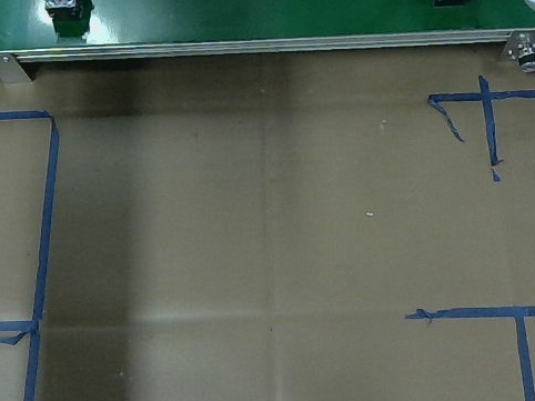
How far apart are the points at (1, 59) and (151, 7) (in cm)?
17.8
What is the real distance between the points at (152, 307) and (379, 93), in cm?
34.3
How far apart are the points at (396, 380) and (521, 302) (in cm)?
14.9
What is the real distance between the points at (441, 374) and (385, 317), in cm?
7.5
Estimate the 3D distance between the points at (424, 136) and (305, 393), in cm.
30.4
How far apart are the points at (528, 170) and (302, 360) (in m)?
0.315
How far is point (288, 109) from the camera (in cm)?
87.9
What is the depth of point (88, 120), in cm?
88.9
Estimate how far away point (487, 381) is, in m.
0.751
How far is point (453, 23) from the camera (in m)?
0.835
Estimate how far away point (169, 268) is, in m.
0.813
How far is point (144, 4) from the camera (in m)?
0.869
